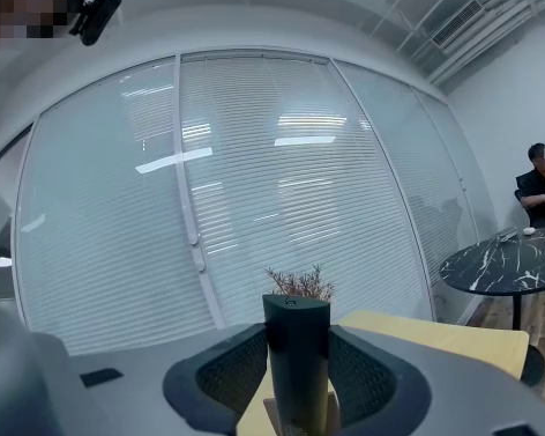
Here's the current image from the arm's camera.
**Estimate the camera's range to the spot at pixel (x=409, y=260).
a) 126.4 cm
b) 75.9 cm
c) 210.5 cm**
b

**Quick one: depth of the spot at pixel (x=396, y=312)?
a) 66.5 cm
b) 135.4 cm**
a

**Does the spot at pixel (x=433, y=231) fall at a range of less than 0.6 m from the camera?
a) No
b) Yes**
a

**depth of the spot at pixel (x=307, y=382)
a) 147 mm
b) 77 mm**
b

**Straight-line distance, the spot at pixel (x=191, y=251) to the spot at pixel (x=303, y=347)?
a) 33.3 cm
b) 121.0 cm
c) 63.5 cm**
c

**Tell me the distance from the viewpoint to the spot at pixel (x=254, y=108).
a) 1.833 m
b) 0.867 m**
b

